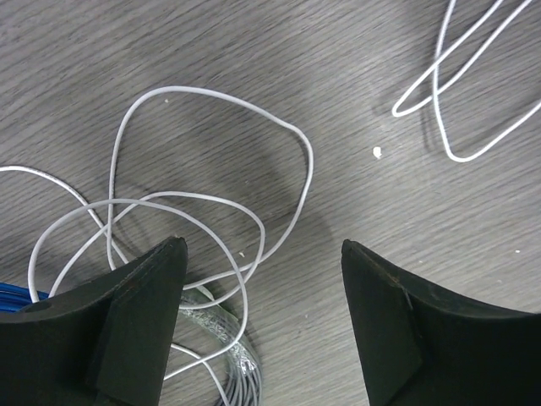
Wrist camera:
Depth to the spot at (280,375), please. Looks like 0.188 metres.
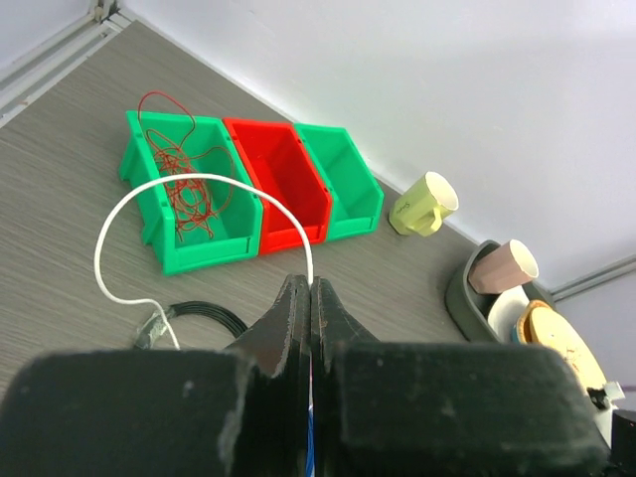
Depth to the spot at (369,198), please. Looks like 0.644 metres.
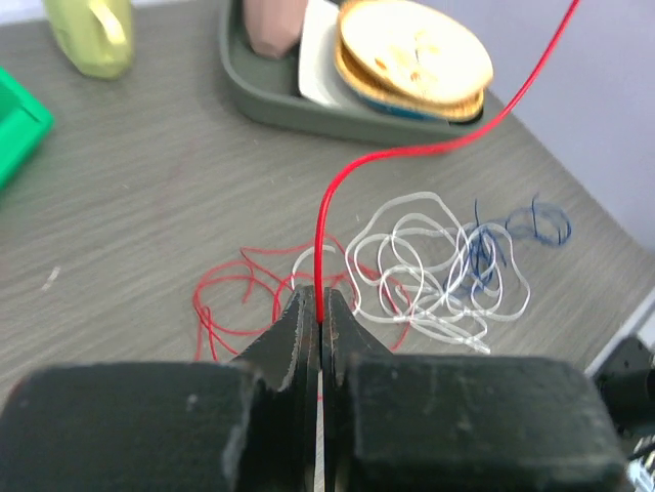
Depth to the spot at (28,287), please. Looks like 0.341 metres.
